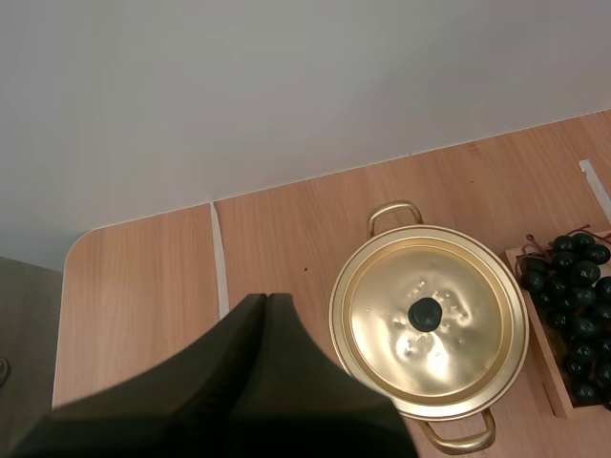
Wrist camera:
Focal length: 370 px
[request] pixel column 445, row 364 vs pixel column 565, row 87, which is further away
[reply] pixel column 565, row 87
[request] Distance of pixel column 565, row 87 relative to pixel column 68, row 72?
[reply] 472 mm
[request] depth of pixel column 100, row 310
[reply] 472 mm
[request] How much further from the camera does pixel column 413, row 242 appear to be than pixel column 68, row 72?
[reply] 89 mm
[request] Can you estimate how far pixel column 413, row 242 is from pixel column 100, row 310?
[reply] 397 mm
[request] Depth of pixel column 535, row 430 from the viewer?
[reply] 349 mm
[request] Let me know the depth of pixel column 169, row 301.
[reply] 460 mm
